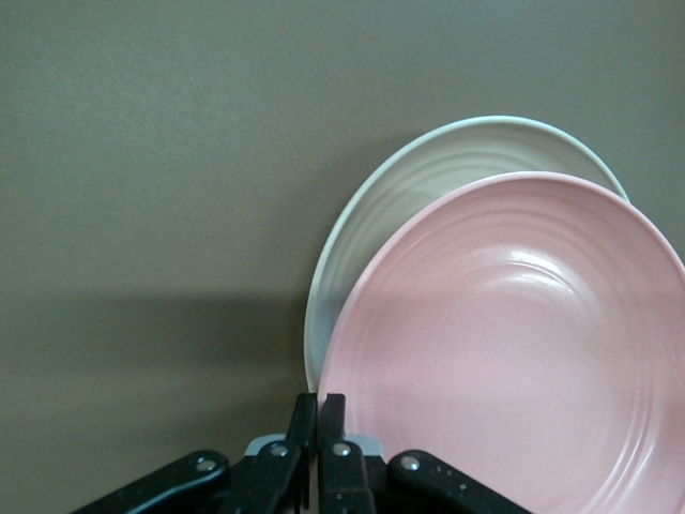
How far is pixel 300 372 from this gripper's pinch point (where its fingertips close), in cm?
3.7

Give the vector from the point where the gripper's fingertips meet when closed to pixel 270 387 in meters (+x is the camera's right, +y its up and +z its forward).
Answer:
(-0.025, 0.003, 0.030)

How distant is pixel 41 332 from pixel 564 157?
0.260 meters

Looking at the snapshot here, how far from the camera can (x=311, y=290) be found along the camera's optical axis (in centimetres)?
18.7

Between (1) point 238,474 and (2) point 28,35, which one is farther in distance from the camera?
(2) point 28,35

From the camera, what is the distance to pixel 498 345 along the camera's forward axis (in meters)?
0.198

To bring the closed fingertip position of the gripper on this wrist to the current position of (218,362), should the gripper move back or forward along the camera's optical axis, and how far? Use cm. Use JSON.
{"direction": "forward", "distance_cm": 2.1}

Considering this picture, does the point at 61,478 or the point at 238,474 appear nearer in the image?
the point at 238,474

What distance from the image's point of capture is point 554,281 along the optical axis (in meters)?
0.202

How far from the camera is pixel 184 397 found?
0.600 feet

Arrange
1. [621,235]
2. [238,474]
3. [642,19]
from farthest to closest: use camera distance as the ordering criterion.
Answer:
[642,19] → [621,235] → [238,474]

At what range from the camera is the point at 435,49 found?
0.202 meters

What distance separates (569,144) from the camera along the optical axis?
0.220 meters

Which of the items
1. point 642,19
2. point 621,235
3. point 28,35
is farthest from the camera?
point 642,19

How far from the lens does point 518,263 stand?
0.649 ft

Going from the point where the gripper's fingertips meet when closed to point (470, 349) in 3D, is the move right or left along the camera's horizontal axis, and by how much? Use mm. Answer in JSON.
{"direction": "right", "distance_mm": 69}

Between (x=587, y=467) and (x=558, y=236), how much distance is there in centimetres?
11.6

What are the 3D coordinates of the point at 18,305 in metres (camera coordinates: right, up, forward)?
(-0.127, -0.017, 0.160)

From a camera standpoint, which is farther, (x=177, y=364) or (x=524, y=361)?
(x=524, y=361)

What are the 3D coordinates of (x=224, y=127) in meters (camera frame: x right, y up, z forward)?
(-0.052, 0.057, 0.176)

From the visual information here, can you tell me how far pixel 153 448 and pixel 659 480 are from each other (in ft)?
0.780

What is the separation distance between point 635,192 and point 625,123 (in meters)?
0.041

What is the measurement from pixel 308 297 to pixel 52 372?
108 millimetres

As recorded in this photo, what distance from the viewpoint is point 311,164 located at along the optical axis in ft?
0.620

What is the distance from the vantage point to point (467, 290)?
7.57 inches

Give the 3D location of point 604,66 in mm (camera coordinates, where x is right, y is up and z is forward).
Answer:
(147, 110, 233)

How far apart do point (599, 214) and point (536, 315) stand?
0.055 m
